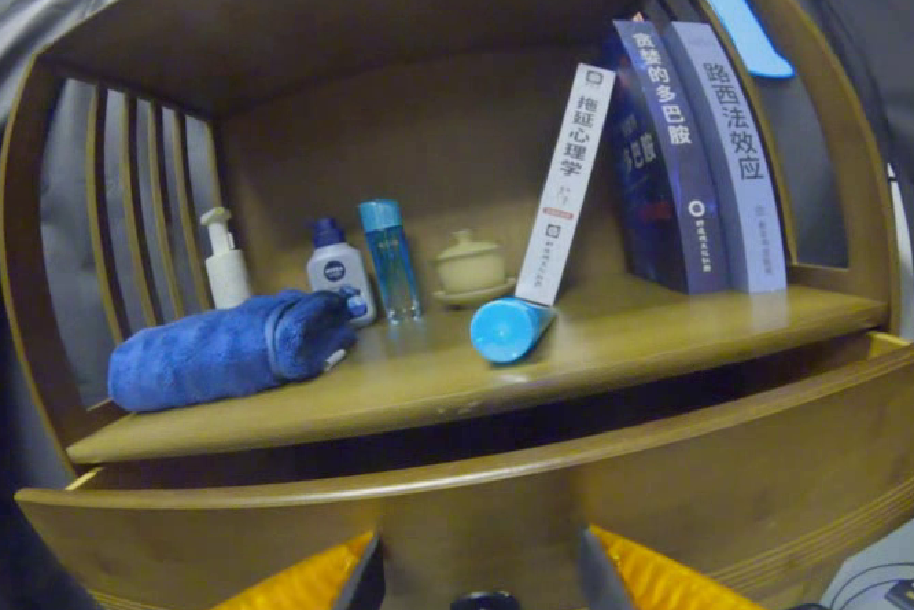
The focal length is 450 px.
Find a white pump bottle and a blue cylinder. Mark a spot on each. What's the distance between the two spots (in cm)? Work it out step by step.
White pump bottle: pixel (227, 261), depth ≈ 40.8 cm
Blue cylinder: pixel (509, 327), depth ≈ 20.9 cm
Difference across the image ≈ 30.1 cm
Depth difference = 40.8 − 20.9 = 19.9 cm
Distance = √(difference across the image² + depth difference²) = √(30.1² + 19.9²) = 36.1 cm
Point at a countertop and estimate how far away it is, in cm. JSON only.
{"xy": [663, 344], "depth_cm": 20.0}
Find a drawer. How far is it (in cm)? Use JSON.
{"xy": [692, 474], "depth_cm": 13.9}
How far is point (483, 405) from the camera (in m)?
0.188
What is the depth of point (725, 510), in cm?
14.2
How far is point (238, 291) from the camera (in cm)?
42.0
